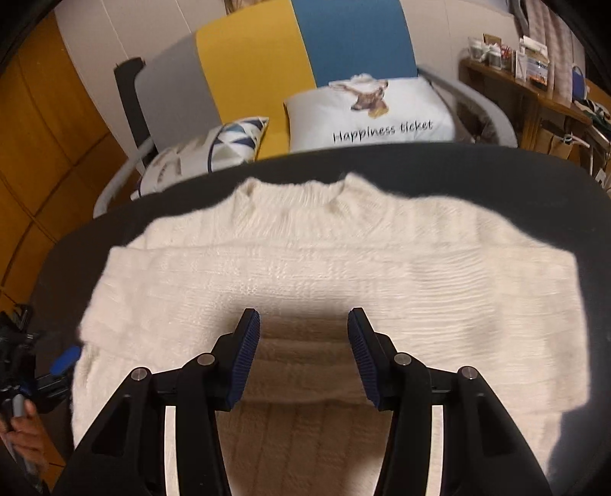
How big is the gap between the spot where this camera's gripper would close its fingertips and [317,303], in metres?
0.02

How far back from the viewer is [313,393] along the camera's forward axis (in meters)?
0.12

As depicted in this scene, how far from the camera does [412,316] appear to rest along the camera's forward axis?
12.0 centimetres

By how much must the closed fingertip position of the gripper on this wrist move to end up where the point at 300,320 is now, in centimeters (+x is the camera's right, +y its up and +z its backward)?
(-0.1, -0.4, -1.1)

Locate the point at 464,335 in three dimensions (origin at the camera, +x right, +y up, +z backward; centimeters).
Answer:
(9.1, -4.6, -10.2)

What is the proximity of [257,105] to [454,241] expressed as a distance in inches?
32.44

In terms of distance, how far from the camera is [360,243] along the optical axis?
0.573ft

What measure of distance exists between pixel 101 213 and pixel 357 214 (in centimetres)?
83.3

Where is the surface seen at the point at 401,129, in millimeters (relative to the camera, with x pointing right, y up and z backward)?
(262, 325, -508)

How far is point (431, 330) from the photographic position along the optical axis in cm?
11.2

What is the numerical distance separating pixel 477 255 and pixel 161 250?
281mm

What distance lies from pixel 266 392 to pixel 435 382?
98 mm

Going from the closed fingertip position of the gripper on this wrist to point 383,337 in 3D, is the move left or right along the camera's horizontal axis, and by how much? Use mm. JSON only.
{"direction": "right", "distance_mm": 33}

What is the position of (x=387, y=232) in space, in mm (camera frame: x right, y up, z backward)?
(69, 17, -179)

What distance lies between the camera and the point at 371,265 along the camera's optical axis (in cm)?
14.8

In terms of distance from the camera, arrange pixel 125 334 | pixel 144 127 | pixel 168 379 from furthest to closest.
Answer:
pixel 144 127
pixel 125 334
pixel 168 379

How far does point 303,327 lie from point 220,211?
168mm

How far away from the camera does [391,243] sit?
0.559 ft

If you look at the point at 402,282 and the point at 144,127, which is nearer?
the point at 402,282

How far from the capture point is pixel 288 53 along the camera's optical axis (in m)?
0.57

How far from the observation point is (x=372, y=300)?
13.4 cm

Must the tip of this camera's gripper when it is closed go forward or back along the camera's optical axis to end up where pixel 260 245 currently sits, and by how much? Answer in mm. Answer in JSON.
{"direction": "forward", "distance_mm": 53}

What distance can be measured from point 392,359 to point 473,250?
4.53 inches

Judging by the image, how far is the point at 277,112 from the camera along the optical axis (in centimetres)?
73.4

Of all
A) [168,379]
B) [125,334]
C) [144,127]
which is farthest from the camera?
[144,127]

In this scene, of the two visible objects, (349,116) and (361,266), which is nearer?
(361,266)
